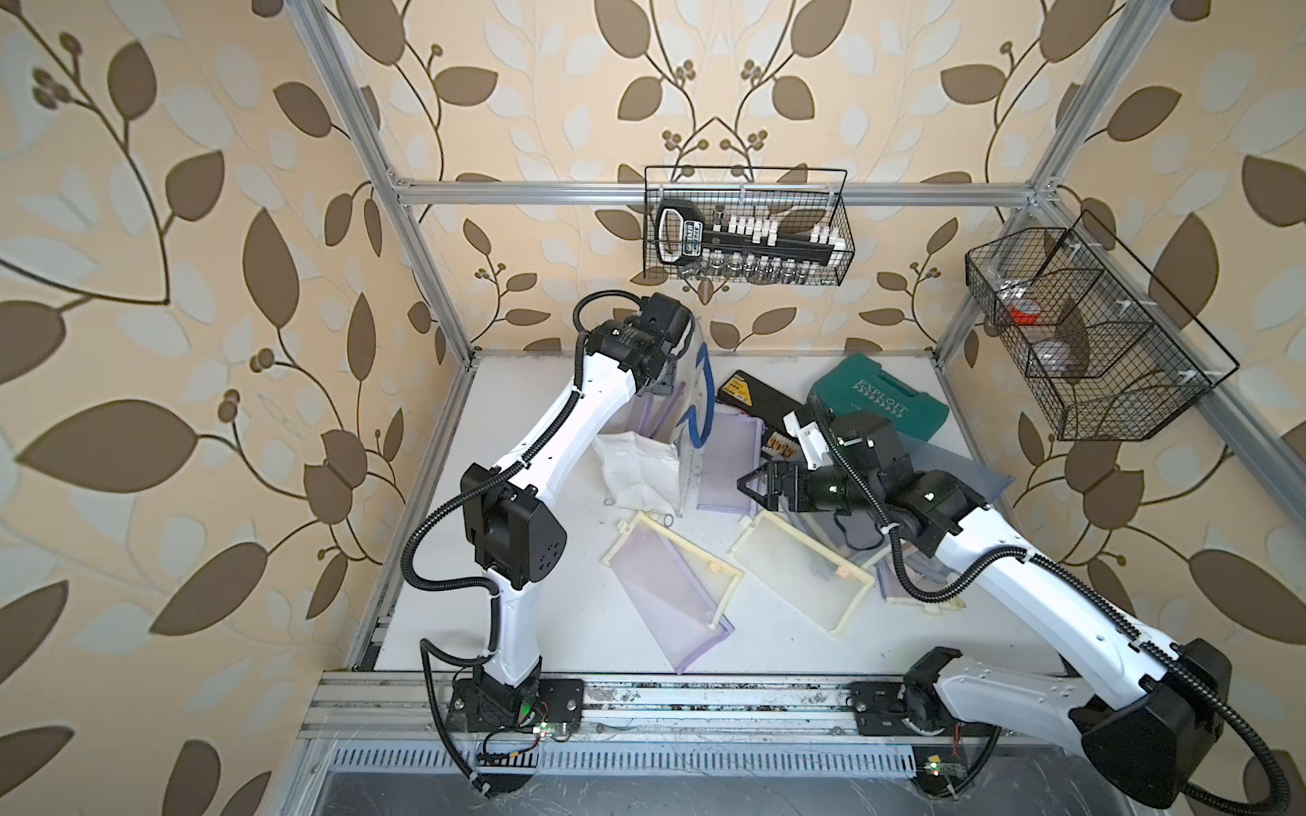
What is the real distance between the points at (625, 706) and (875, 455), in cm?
54.5
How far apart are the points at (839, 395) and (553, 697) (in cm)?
79.1
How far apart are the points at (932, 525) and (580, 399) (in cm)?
38.9
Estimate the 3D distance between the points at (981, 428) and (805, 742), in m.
0.792
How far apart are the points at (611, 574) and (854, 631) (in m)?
0.419
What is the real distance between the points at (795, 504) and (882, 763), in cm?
41.5
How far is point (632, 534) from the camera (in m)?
0.930
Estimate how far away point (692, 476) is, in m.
1.016
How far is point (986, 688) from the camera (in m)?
0.577
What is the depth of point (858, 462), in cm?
57.7
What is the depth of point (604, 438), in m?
0.811
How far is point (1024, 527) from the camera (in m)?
0.993
